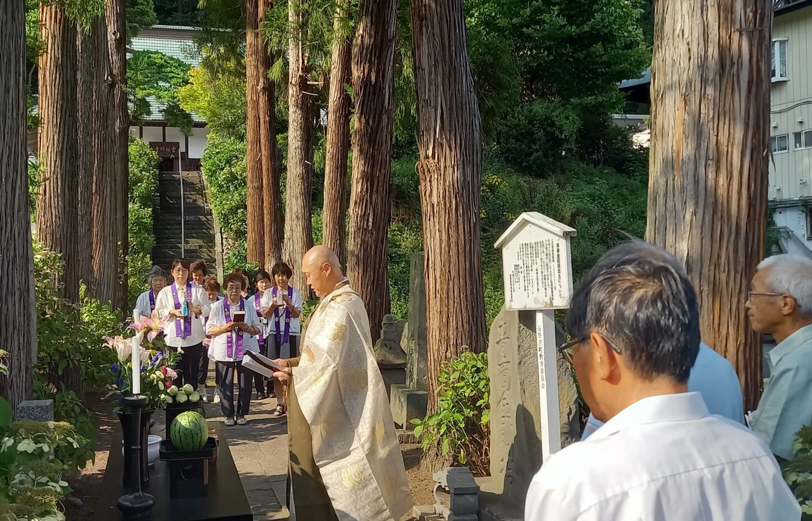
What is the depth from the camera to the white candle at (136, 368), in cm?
398.6
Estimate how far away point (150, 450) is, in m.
4.701
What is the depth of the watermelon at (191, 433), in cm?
431.2
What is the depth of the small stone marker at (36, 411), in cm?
570.3
